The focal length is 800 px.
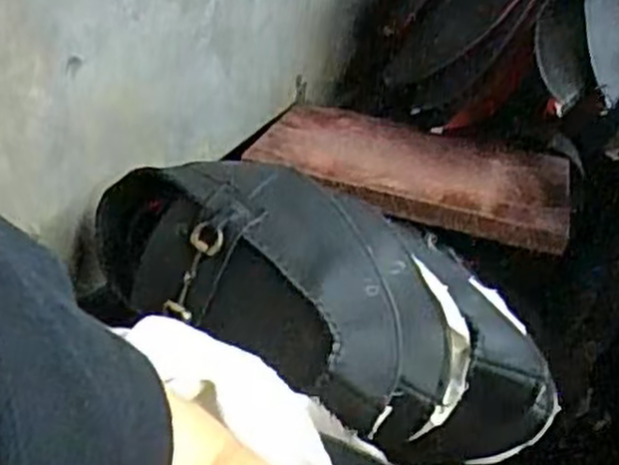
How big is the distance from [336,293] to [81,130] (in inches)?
9.66

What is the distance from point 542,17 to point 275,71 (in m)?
0.263

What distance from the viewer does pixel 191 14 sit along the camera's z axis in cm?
64.7

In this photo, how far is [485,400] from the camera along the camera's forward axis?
47.8 centimetres

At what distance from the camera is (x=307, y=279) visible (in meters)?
0.490

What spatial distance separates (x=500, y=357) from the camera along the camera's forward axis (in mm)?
480

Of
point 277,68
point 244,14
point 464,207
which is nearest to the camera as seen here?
point 464,207

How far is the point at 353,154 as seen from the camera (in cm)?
71.9

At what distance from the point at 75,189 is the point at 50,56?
127 millimetres

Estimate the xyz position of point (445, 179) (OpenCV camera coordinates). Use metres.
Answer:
(0.120, -0.047, 0.703)

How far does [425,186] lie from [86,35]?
0.968ft

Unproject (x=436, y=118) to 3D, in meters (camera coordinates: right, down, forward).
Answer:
(0.125, -0.113, 0.782)

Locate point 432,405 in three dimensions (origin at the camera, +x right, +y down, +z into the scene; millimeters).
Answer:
(72, 101, 461)

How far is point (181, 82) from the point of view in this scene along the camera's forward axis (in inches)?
25.68

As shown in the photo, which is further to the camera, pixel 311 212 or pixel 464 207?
pixel 464 207

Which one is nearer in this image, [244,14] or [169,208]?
[169,208]

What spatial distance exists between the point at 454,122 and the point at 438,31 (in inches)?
4.27

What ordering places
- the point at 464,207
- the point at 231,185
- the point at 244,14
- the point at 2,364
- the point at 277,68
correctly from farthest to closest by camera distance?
the point at 277,68
the point at 244,14
the point at 464,207
the point at 231,185
the point at 2,364

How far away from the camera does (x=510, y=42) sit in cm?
72.8

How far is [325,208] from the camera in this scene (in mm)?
515

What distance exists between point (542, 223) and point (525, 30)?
181 mm

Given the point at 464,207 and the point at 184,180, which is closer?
the point at 184,180

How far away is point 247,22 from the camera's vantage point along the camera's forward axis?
2.401 ft
